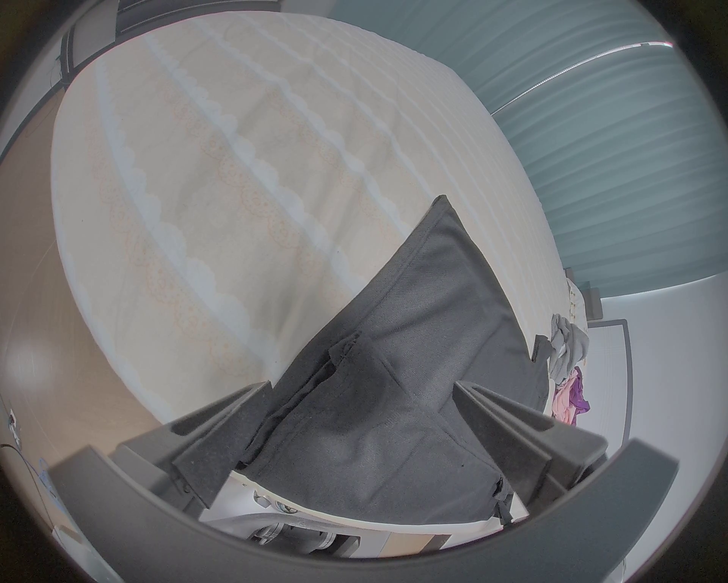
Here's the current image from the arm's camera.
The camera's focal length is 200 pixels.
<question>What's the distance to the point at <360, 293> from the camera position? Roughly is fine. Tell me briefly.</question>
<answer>In this image, the depth of the point at <360, 293> is roughly 0.15 m.</answer>
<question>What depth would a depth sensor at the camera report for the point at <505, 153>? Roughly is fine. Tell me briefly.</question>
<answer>From where the picture was taken, the point at <505, 153> is about 0.56 m away.</answer>
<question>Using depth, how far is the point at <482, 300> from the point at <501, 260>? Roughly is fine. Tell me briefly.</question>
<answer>The distance from the point at <482, 300> to the point at <501, 260> is 0.12 m.</answer>
